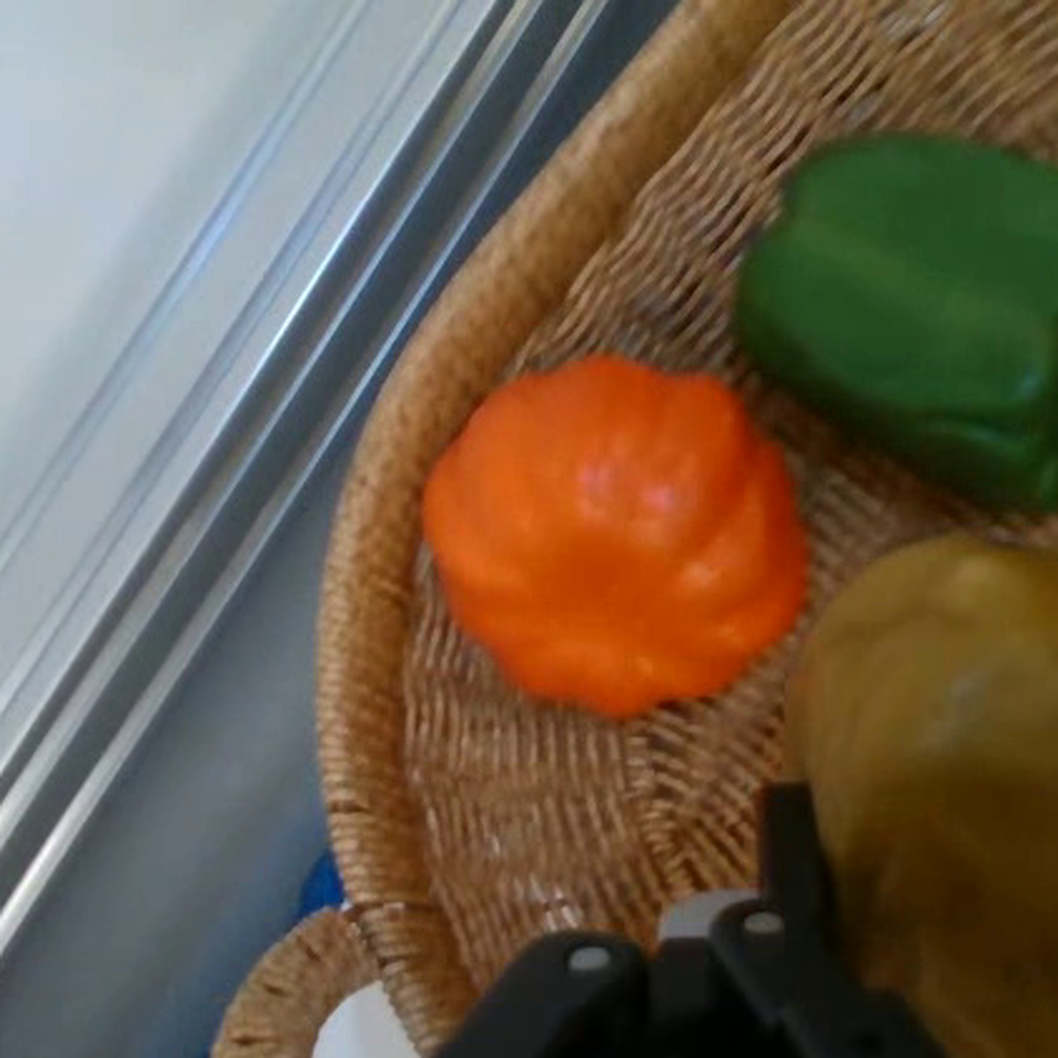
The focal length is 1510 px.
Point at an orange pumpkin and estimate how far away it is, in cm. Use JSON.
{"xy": [615, 525], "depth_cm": 31.2}
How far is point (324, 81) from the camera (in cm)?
46.6
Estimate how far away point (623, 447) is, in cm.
31.1
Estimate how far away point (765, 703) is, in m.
0.358
